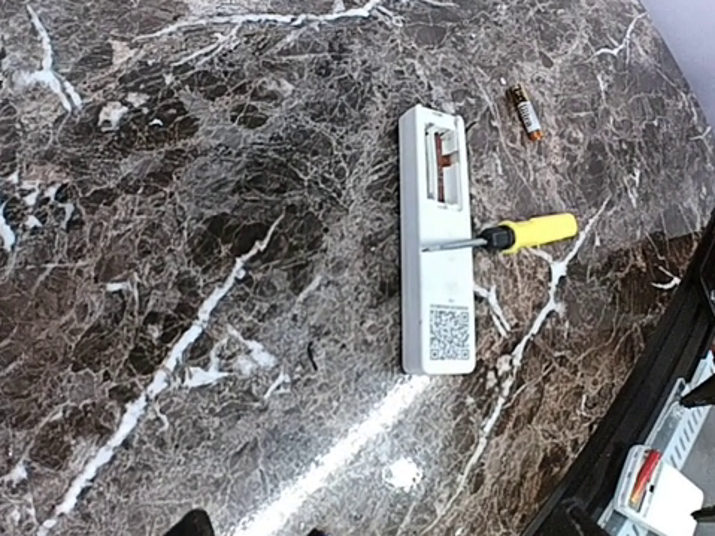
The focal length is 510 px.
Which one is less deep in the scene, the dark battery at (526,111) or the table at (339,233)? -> The table.
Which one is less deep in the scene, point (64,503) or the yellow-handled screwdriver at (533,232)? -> Point (64,503).
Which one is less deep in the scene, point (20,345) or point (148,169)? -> Point (20,345).
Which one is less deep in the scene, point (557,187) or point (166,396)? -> Point (166,396).
